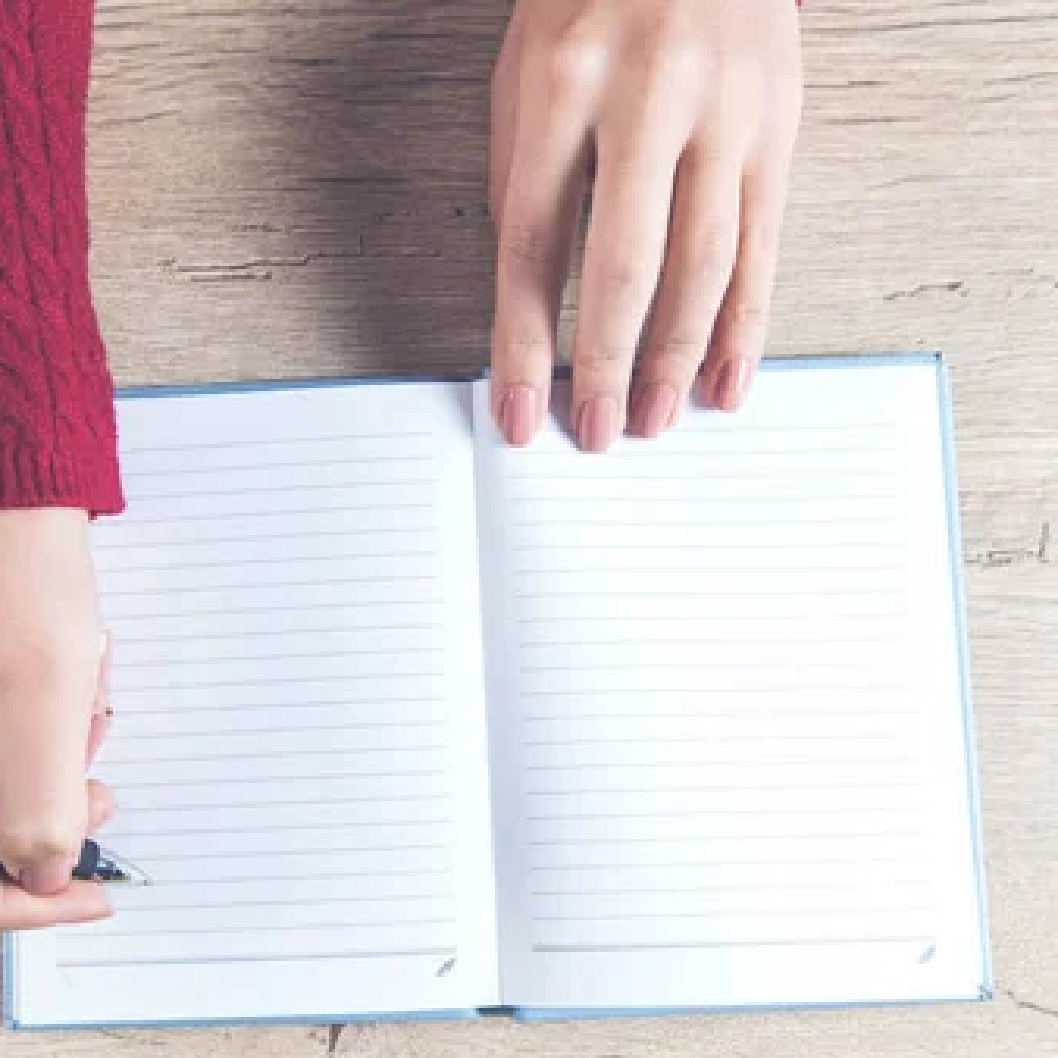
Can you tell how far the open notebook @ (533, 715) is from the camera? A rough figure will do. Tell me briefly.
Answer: From where the picture was taken, the open notebook @ (533, 715) is about 65 centimeters away.
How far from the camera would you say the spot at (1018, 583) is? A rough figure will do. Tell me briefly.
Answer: In this image, the depth of the spot at (1018, 583) is roughly 66 centimeters.
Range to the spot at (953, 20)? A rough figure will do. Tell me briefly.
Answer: Along the camera's viewing axis, the spot at (953, 20) is 67 centimeters out.
